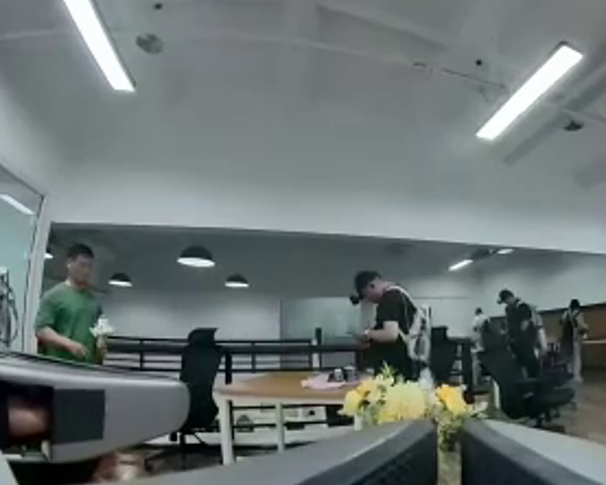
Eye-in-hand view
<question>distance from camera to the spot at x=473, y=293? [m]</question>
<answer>5.50</answer>
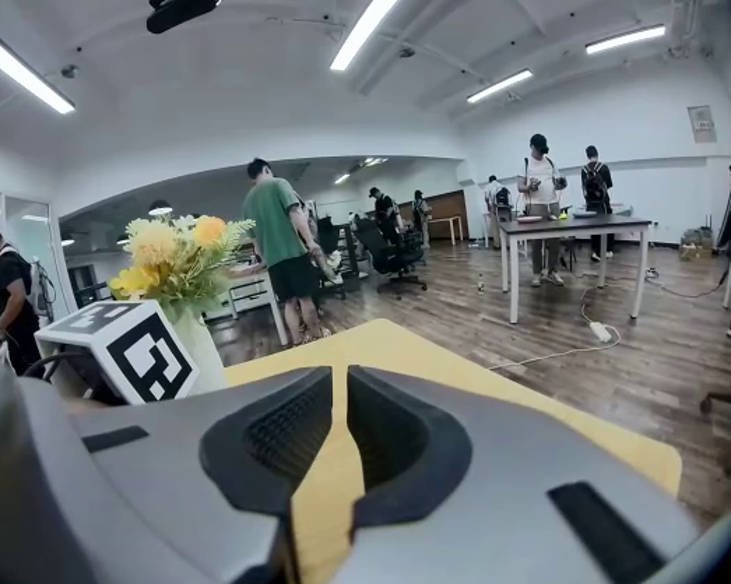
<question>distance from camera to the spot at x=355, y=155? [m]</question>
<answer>3.24</answer>
